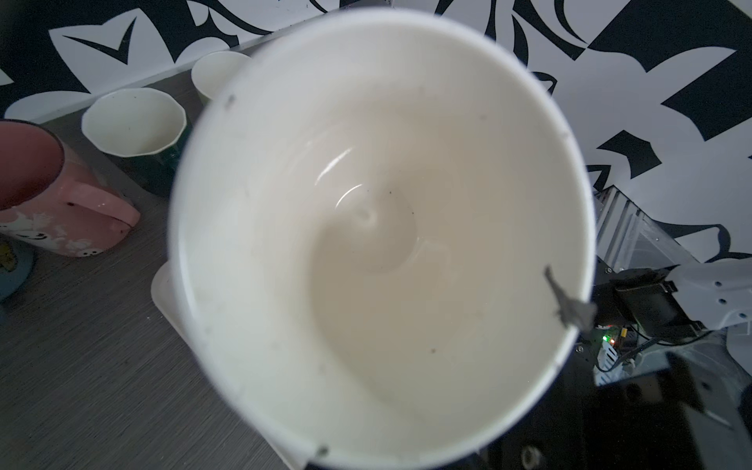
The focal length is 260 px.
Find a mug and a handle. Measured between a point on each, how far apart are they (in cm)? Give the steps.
Mug: pixel (134, 123), depth ≈ 28.9 cm
Handle: pixel (82, 194), depth ≈ 23.3 cm
Offset across the image ≈ 8.0 cm
Depth offset = 28.9 - 23.3 = 5.6 cm
Total distance = √(offset across the image² + depth offset²) = √(8.0² + 5.6²) = 9.8 cm
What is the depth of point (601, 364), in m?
0.395
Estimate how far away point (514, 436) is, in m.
0.097
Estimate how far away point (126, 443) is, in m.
0.261
